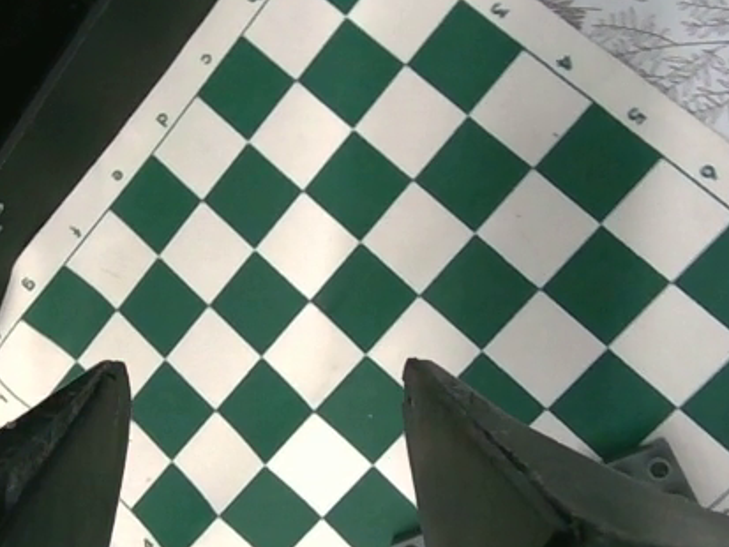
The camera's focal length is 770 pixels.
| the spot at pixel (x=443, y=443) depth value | 4.6 inches. |
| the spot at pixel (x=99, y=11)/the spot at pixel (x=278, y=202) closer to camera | The spot at pixel (x=99, y=11). |
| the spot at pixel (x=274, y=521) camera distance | 14.6 inches. |
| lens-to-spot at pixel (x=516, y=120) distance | 13.6 inches. |
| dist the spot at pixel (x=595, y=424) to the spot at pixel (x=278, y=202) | 6.9 inches. |
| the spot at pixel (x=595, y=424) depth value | 13.5 inches. |
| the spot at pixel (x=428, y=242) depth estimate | 13.9 inches. |
